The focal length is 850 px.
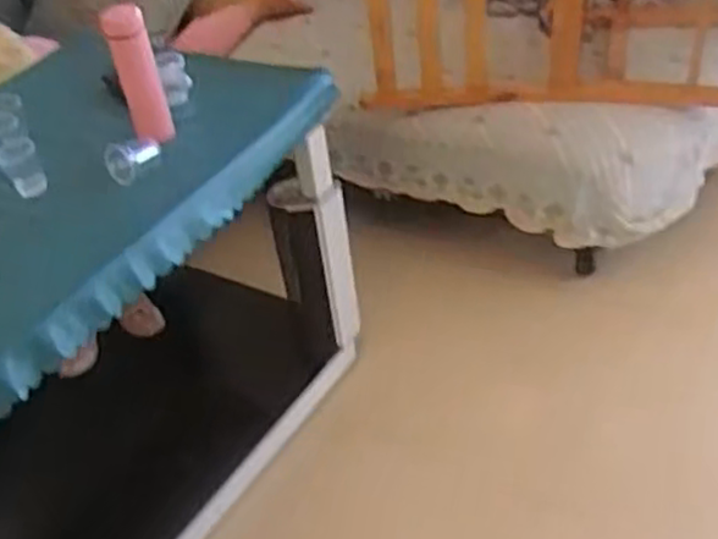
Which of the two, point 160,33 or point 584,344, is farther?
point 160,33

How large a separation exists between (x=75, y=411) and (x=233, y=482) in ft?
1.915

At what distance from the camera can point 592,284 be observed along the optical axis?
2.161 m

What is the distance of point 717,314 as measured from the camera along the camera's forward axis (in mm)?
2083

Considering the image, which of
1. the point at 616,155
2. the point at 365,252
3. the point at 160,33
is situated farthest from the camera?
the point at 160,33

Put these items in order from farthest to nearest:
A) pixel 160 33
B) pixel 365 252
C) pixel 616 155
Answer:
pixel 160 33 → pixel 365 252 → pixel 616 155

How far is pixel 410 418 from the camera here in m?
2.097

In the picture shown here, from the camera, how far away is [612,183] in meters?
1.949

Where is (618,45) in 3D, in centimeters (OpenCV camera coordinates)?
(64.6, -55.6, 218.7)

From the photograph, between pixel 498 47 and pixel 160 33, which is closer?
pixel 498 47

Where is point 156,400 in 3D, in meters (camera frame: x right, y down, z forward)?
(-0.513, 0.332, 2.123)

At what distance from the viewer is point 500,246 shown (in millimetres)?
2157

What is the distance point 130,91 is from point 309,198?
0.451m

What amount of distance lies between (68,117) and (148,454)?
2.851ft

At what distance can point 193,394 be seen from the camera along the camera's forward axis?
212.3cm

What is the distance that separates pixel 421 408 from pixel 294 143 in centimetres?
80.0

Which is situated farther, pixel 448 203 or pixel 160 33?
pixel 160 33

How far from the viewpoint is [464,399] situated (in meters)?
2.125

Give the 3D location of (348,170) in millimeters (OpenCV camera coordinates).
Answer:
(-30, -266, 2324)

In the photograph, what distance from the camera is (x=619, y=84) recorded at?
1997 millimetres

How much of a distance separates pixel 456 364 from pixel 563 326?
28.8 cm

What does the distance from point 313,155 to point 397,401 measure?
2.234ft

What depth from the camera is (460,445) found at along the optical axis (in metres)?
2.129
